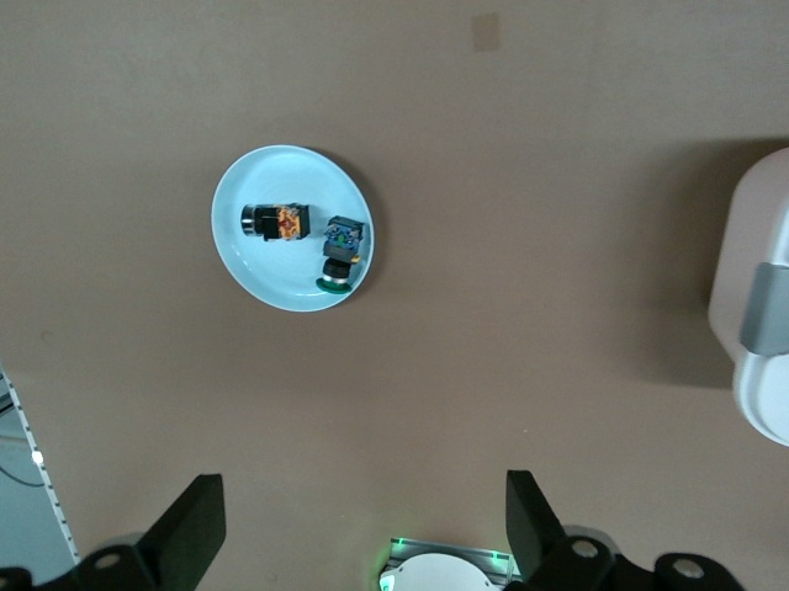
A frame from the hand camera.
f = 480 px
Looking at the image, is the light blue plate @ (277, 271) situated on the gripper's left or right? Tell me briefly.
Left, that's it.
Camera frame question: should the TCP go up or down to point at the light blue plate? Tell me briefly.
Up, in the camera frame.
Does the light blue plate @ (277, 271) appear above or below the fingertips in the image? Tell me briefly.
In the image, the light blue plate @ (277, 271) is above the fingertips.
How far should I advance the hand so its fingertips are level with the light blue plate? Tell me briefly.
The light blue plate: 40.1 cm.
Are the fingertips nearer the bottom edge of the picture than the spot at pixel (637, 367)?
Yes.
